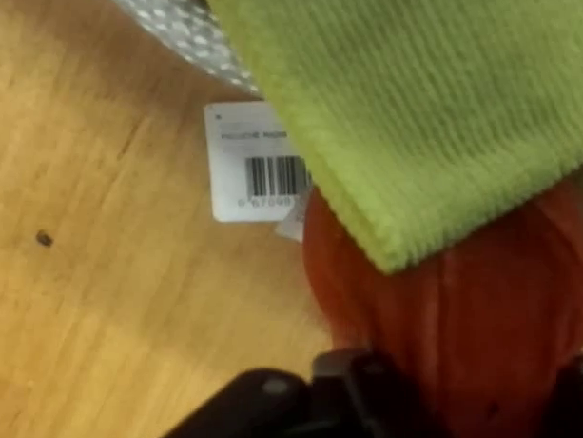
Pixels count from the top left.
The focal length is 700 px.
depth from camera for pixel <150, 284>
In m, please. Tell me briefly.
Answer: The distance from the camera to pixel <150, 284> is 0.199 m.
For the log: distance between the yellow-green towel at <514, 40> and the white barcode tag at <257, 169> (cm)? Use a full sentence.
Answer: The Euclidean distance from the yellow-green towel at <514, 40> to the white barcode tag at <257, 169> measures 7.9 cm.
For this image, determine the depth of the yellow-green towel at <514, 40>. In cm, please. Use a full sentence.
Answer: The range from the camera to the yellow-green towel at <514, 40> is 12.1 cm.
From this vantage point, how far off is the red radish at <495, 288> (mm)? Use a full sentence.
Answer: Relative to the camera, the red radish at <495, 288> sits at a depth of 130 mm.
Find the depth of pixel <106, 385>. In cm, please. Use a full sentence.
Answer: From the viewpoint of this photo, pixel <106, 385> is 21.6 cm away.
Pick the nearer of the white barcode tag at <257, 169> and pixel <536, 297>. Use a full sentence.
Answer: Of the white barcode tag at <257, 169> and pixel <536, 297>, nearest the camera position is pixel <536, 297>.
